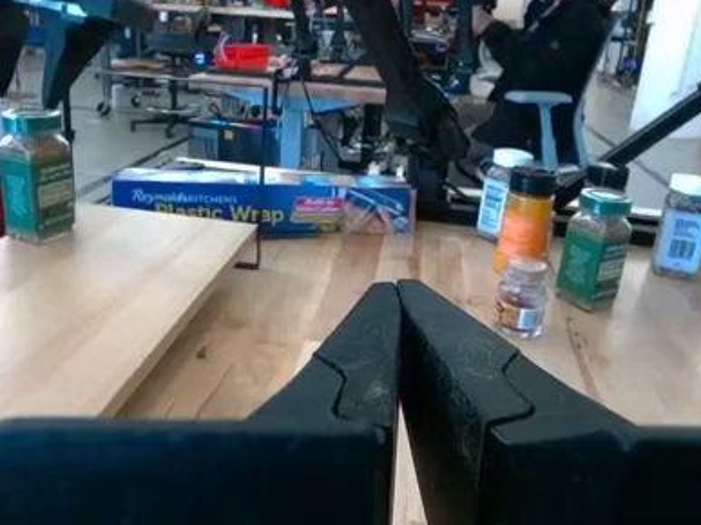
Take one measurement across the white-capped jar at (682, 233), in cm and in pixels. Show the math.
True size ≈ 10.9 cm
Edges: (673, 275), (696, 177)
Apparent size = sqrt((696 - 673)^2 + (275 - 177)^2) = 101 px
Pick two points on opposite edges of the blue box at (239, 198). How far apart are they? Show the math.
True size ≈ 34.5 cm
Edges: (112, 189), (414, 211)
Apparent size = sqrt((414 - 112)^2 + (211 - 189)^2) = 303 px
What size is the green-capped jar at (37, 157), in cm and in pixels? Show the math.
True size ≈ 11.0 cm
Edges: (37, 109), (37, 241)
Apparent size = 241 - 109 = 132 px
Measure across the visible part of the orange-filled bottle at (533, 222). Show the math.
True size ≈ 4.8 cm
Edges: (504, 217), (552, 226)
Apparent size = sqrt((552 - 504)^2 + (226 - 217)^2) = 49 px
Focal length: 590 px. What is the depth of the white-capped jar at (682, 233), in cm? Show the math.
Depth = focal length * true size / apparent size = 590 * 10.9 / 101 = 63.7 cm
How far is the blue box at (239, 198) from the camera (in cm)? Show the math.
Depth = focal length * true size / apparent size = 590 * 34.5 / 303 = 67.2 cm
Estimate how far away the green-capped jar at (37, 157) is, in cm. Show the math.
Depth = focal length * true size / apparent size = 590 * 11.0 / 132 = 49.2 cm
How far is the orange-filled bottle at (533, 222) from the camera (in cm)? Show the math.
Depth = focal length * true size / apparent size = 590 * 4.8 / 49 = 57.8 cm
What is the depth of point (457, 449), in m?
0.069
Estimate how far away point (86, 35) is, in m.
0.444
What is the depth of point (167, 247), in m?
0.504
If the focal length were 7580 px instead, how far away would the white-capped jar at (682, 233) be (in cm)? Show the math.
Depth = focal length * true size / apparent size = 7580 * 10.9 / 101 = 818.0 cm
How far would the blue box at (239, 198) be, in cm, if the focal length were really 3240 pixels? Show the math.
Depth = focal length * true size / apparent size = 3240 * 34.5 / 303 = 368.9 cm
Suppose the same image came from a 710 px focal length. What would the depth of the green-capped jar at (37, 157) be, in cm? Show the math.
Depth = focal length * true size / apparent size = 710 * 11.0 / 132 = 59.2 cm
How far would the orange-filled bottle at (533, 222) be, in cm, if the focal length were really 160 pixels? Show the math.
Depth = focal length * true size / apparent size = 160 * 4.8 / 49 = 15.7 cm
